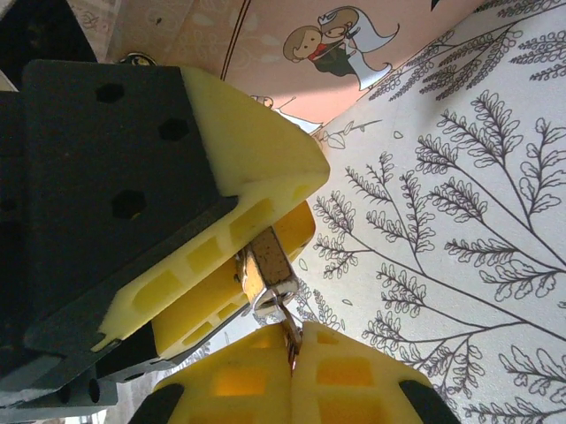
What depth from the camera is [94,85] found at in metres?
0.072

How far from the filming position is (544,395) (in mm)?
73

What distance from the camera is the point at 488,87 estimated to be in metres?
0.093

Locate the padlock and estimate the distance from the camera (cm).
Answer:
(263, 269), 8.4 cm

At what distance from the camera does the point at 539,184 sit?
8.0 centimetres

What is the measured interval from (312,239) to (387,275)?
0.133ft

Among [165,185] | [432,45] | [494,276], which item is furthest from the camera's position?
[432,45]

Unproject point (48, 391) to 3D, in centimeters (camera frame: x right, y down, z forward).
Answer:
(-4.5, 3.4, 6.5)

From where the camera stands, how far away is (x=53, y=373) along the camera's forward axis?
0.199 ft

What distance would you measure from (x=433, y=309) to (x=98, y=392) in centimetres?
9.6

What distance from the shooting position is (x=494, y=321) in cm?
8.3

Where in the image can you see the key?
(289,336)

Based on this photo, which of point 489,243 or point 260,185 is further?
point 489,243

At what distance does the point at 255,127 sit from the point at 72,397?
0.079 meters

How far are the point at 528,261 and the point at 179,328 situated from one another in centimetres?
9.0

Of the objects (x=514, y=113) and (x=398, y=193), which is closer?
(x=514, y=113)

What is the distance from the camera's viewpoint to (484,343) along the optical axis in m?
0.084

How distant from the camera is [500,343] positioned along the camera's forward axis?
0.266ft

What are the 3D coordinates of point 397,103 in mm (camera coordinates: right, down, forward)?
(39, -37, 119)
